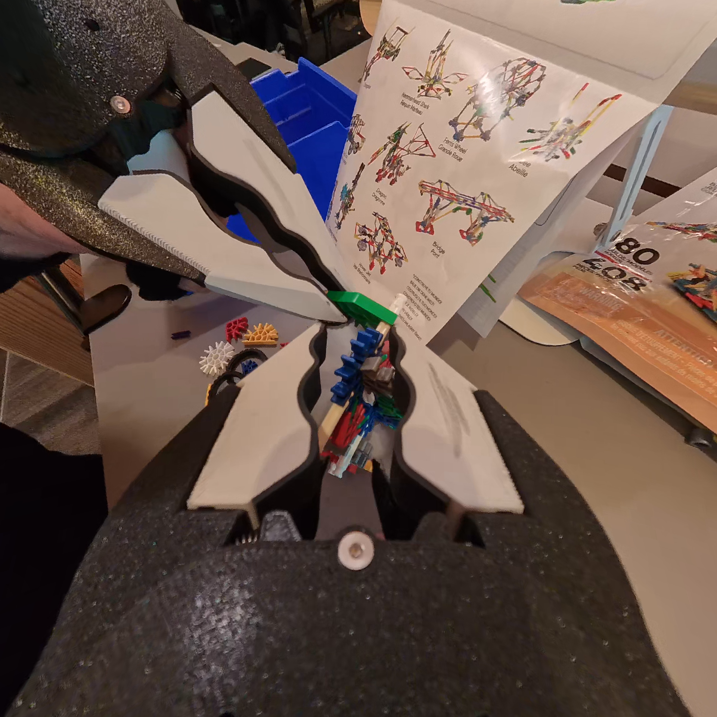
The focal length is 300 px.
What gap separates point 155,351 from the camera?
0.34 meters

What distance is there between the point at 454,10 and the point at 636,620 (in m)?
0.26

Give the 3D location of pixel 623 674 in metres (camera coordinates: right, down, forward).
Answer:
(0.036, 0.043, 0.041)

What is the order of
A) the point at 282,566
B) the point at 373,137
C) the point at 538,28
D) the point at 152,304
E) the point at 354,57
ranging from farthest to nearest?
1. the point at 354,57
2. the point at 152,304
3. the point at 373,137
4. the point at 538,28
5. the point at 282,566

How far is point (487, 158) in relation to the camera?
14.3 centimetres

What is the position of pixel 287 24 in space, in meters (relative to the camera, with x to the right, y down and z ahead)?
(-0.483, -2.280, 2.053)

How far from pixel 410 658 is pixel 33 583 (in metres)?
0.32

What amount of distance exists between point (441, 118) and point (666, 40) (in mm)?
86

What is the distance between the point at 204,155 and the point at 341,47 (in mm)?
2969

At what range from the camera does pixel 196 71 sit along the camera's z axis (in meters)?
0.12

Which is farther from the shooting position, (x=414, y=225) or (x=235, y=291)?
(x=414, y=225)

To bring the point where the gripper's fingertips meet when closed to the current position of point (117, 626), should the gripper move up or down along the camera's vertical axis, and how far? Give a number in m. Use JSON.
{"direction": "down", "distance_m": 0.055}

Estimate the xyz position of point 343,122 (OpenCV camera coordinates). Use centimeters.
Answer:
(-1.8, -28.6, 36.5)

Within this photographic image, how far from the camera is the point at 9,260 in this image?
0.595ft

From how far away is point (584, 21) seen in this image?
126mm

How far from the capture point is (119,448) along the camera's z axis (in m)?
0.29

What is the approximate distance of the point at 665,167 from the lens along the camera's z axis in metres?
0.31

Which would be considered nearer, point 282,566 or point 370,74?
point 282,566

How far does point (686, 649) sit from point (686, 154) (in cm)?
42.3

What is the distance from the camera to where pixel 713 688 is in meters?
0.14

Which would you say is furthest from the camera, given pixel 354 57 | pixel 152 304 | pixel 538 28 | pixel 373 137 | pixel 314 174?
pixel 354 57

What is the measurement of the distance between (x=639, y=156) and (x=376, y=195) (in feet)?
0.51

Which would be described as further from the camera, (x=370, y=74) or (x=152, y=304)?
(x=152, y=304)

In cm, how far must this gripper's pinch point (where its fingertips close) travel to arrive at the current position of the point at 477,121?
11.7

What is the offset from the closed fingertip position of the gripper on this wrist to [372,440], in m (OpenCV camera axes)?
(0.010, 0.079, 0.083)

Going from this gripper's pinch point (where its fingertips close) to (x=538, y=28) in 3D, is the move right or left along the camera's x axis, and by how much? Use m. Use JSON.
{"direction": "right", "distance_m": 0.082}

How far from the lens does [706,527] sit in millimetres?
171
